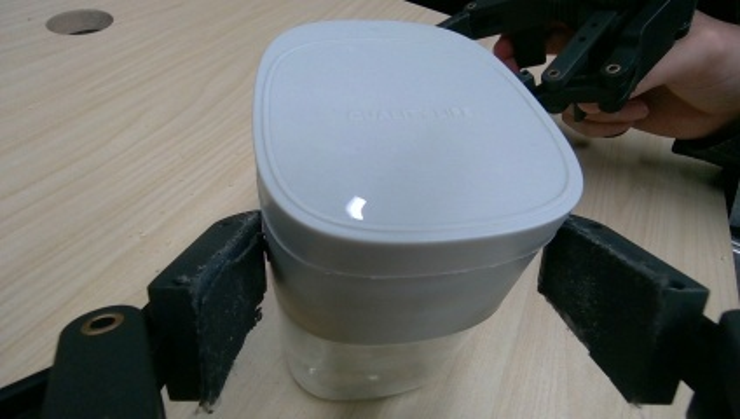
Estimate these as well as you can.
Query: Point (561,248) and the jug seen at (411,157): distance, in centimeters? Digits only.
Result: 4.4
Query: Point (315,288) and point (678,63): distance, in centimeters? Digits only.
Result: 20.4
Query: Point (264,44) and point (491,250): distance, in centimeters? Digits only.
Result: 32.4
